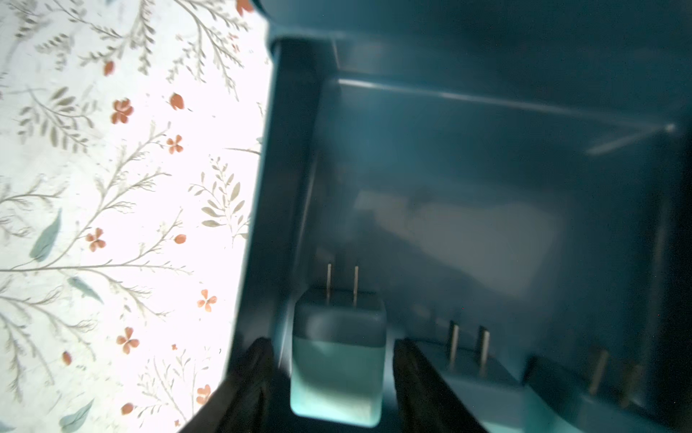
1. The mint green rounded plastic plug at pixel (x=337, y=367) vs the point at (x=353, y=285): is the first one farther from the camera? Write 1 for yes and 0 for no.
0
